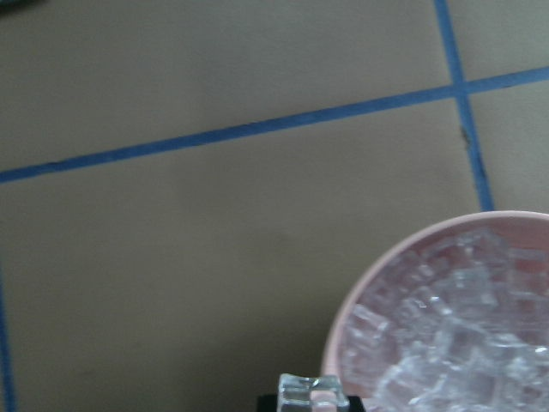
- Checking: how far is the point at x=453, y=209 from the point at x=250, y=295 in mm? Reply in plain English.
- Roughly 175 mm.
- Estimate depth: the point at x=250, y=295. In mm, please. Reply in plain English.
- About 325 mm.
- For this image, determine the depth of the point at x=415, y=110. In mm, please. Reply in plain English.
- 319 mm from the camera.
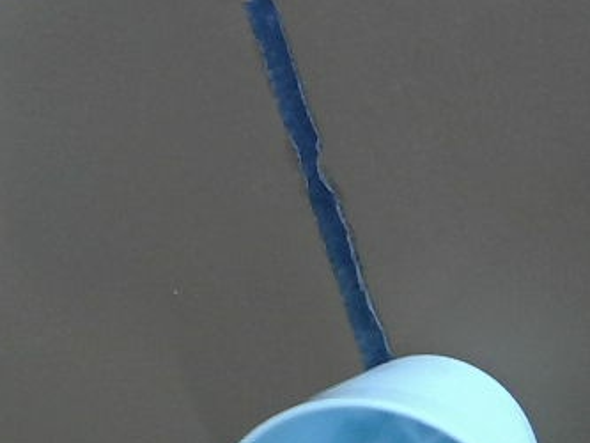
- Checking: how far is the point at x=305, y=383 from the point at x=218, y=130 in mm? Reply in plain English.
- Roughly 85 mm.
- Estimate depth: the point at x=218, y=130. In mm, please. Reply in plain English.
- About 263 mm.
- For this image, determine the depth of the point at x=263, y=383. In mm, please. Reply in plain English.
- 266 mm from the camera.
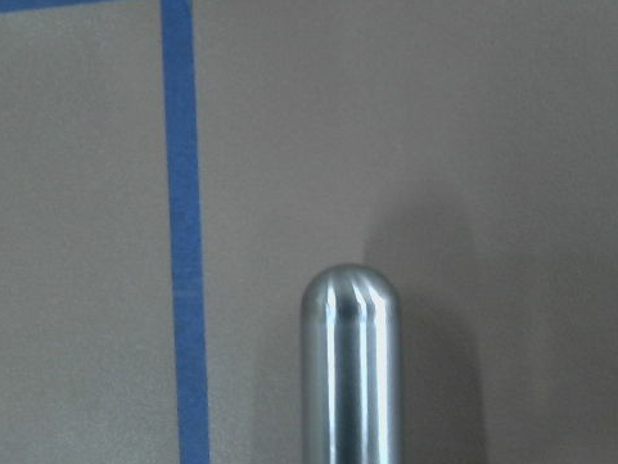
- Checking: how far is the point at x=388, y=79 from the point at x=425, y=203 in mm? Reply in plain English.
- Roughly 35 mm.
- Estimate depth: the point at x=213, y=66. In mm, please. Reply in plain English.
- About 172 mm.
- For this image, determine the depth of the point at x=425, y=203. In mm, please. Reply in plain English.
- 161 mm from the camera.
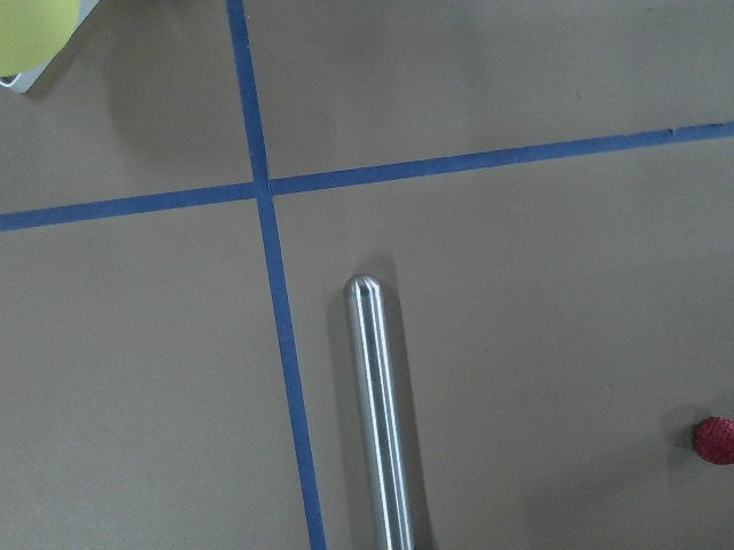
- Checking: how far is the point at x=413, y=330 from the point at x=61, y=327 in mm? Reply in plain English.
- Roughly 212 mm.
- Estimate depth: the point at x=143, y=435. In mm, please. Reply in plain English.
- About 326 mm.
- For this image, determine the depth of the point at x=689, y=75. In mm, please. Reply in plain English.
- 343 mm from the camera.
